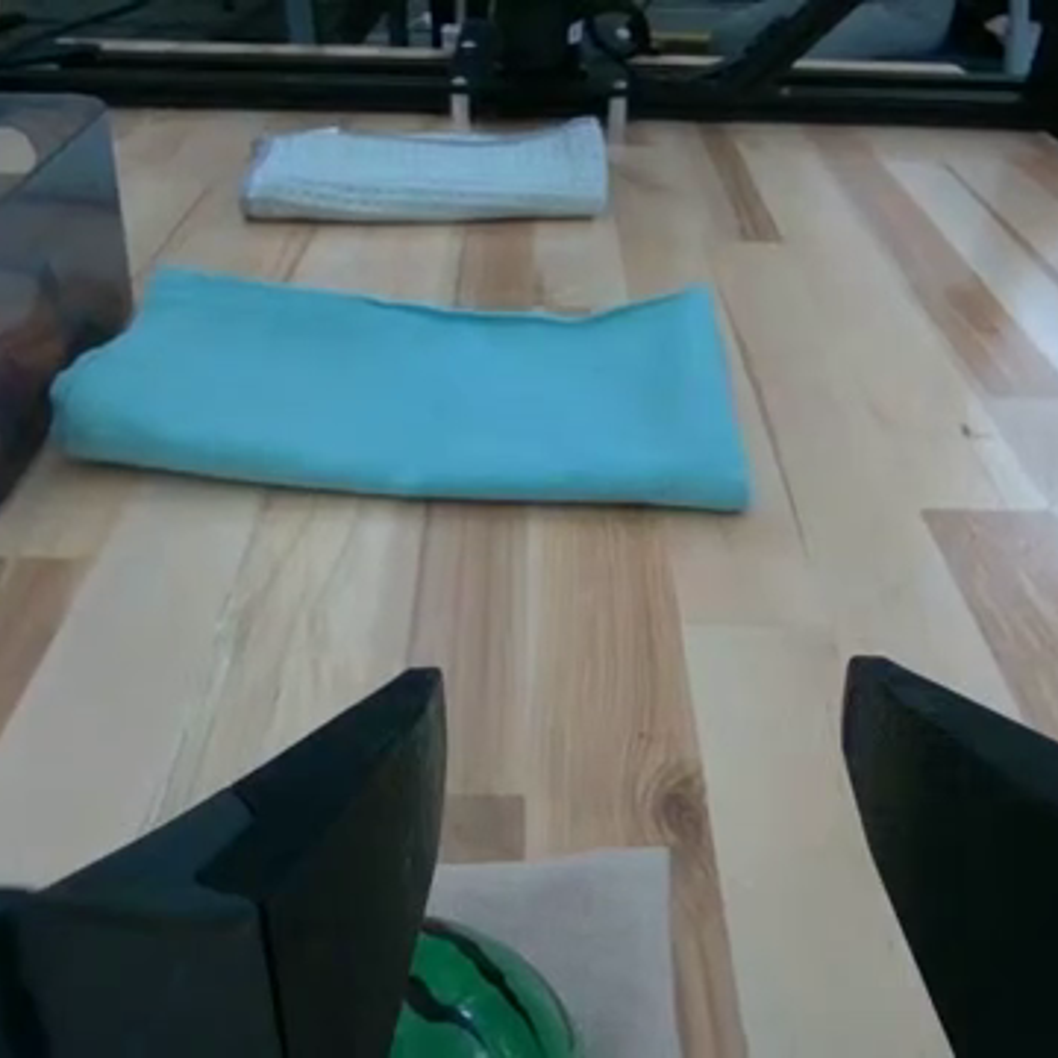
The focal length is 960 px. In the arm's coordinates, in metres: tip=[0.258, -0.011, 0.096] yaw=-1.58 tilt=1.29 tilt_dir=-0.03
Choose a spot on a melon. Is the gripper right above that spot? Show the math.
Melon: at (489, 994)
Going straight down, the gripper lands: below the image
Offset right in the image ≈ -0.017 m
Offset up in the image ≈ -0.011 m (measured in the arm's xy plane; from this camera angle, the point appears above the landing spot)
Image right, in the arm's axes = (cos(yaw), sin(yaw)) = (cos(-1.58), sin(-1.58)) = (-0.009, -1.000)
Image up, in the arm's axes = (-sin(yaw), cos(yaw)) = (1.000, -0.009)
Move = offset right · image right + offset up · image up = -0.017 · (-0.009, -1.000) + (-0.011) · (1.000, -0.009) = (-0.011, 0.017) m
Target = tip + move = (0.258, -0.011) + (-0.011, 0.017) = (0.247, 0.006) m
Distance to move = √((-0.011)² + 0.017²) = 0.02025 m
Lined up (within 0.02 m)? 0.02025 ≥ 0.02, so no
